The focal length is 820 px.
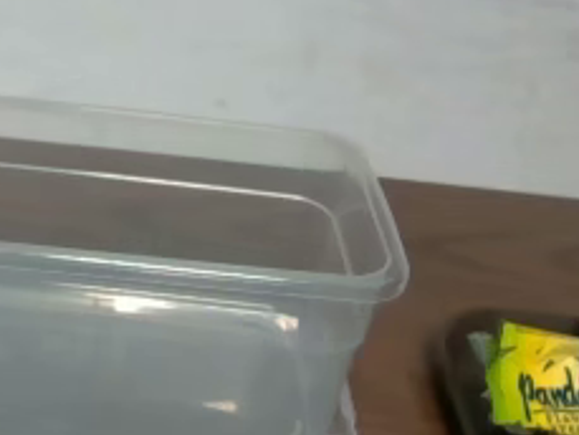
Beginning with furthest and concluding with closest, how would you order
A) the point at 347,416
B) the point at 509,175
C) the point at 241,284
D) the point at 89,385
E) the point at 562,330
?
the point at 509,175
the point at 562,330
the point at 347,416
the point at 89,385
the point at 241,284

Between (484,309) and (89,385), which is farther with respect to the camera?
(484,309)

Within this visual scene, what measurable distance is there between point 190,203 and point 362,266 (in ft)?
0.331

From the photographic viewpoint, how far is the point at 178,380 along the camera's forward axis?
1.012 ft

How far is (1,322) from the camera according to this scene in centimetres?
28.5

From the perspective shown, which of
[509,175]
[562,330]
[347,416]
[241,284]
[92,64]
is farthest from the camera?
[509,175]

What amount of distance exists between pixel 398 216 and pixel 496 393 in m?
0.242

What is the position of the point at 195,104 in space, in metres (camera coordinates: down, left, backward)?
(-0.080, 0.069, -0.600)

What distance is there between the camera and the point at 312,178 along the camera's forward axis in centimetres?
37.9

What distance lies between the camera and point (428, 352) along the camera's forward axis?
1.447 ft

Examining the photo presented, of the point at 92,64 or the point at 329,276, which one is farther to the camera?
the point at 92,64

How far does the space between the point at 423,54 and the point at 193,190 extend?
10.84 inches

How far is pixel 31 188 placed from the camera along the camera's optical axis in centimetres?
38.3

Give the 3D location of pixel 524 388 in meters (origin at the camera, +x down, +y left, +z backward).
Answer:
(0.072, -0.097, -0.357)

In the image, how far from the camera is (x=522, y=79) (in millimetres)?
620

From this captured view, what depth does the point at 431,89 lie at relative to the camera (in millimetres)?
616

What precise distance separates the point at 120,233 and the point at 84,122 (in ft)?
0.186

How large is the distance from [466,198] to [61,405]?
15.71 inches

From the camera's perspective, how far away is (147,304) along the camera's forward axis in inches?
11.29

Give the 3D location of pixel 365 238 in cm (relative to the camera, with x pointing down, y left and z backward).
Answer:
(0.9, -2.9, -33.4)

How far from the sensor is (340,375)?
12.40 inches

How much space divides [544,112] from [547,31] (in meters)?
0.059

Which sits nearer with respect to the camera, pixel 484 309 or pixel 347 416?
pixel 347 416
